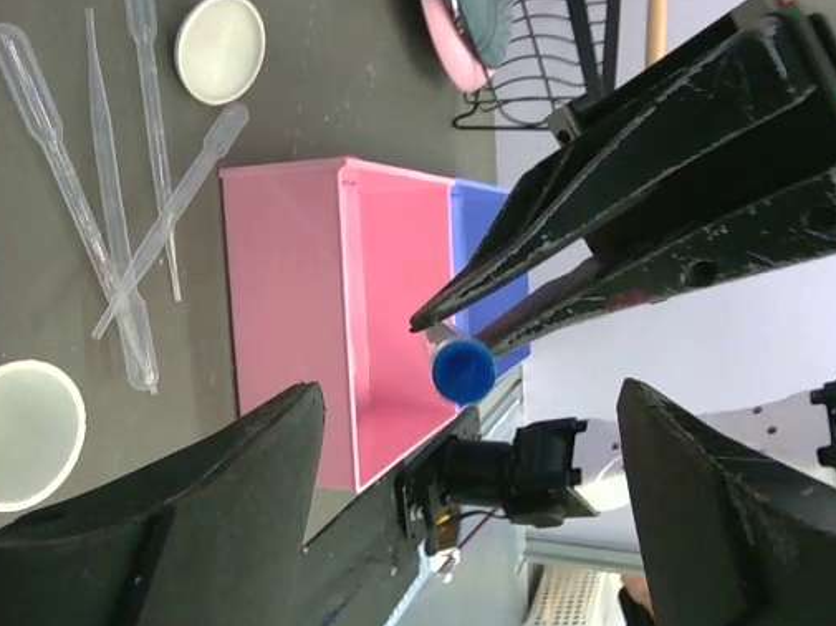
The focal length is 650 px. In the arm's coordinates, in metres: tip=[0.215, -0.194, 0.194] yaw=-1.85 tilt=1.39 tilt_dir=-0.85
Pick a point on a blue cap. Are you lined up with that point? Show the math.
Blue cap: pixel (464, 363)
Where the gripper would land, going straight down: (4, 392)
Offset right in the picture ≈ -0.018 m (measured in the arm's xy plane; from this camera angle, the point appears right of the landing spot)
Offset up in the picture ≈ 0.006 m
Picture right, in the arm's axes = (cos(yaw), sin(yaw)) = (cos(-1.85), sin(-1.85)) = (-0.276, -0.961)
Picture up, in the arm's axes = (-sin(yaw), cos(yaw)) = (0.961, -0.276)
Move = offset right × picture right + offset up × picture up = -0.018 × (-0.276, -0.961) + 0.006 × (0.961, -0.276) = (0.011, 0.016) m
Target = tip + move = (0.215, -0.194) + (0.011, 0.016) = (0.226, -0.178) m
Length of the move = √(0.011² + 0.016²) = 0.019 m
Lined up (within 0.02 m)? 0.019 < 0.02, so yes
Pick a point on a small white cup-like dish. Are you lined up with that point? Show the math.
Small white cup-like dish: pixel (221, 40)
Where the gripper would land, going straight down: (4, 392)
Offset right in the picture ≈ 0.099 m
Offset up in the picture ≈ 0.169 m
Picture right, in the arm's axes = (cos(yaw), sin(yaw)) = (cos(-1.85), sin(-1.85)) = (-0.276, -0.961)
Picture up, in the arm's axes = (-sin(yaw), cos(yaw)) = (0.961, -0.276)
Move = offset right × picture right + offset up × picture up = 0.099 × (-0.276, -0.961) + 0.169 × (0.961, -0.276) = (0.135, -0.142) m
Target = tip + move = (0.215, -0.194) + (0.135, -0.142) = (0.350, -0.336) m
Length of the move = √(0.135² + (-0.142)²) = 0.196 m
Lined up (within 0.02 m)? 0.196 ≥ 0.02, so no
